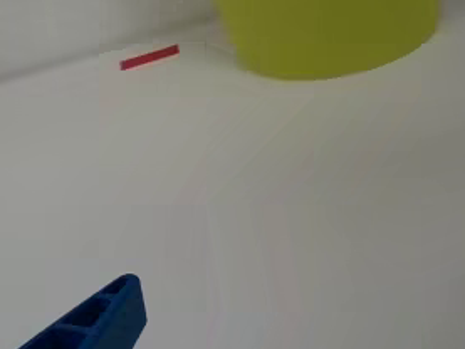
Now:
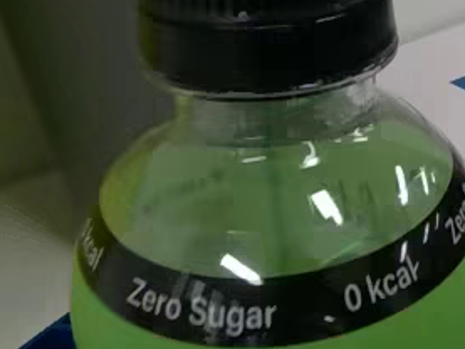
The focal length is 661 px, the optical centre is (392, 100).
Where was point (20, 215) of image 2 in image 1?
out of view
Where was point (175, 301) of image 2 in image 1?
out of view
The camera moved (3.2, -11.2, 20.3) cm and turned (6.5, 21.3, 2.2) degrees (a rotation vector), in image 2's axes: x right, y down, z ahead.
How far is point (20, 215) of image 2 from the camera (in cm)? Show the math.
Same point in image 1: out of view, so can't triangulate
Estimated depth ≈ 37.0 cm
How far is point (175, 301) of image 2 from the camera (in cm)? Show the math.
Same point in image 1: out of view, so can't triangulate
Estimated depth ≈ 7.6 cm
